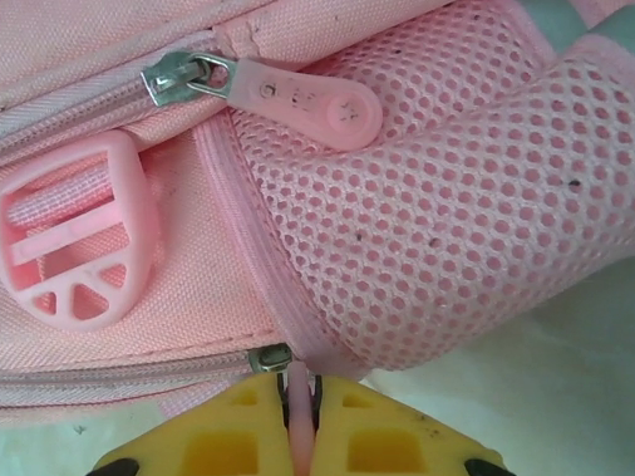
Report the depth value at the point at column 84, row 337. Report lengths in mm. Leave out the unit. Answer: 114
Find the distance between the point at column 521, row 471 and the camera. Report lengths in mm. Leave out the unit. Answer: 146
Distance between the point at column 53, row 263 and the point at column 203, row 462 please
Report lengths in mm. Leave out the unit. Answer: 62
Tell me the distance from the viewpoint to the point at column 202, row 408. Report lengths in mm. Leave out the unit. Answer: 77
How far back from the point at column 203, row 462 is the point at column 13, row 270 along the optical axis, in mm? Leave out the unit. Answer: 33
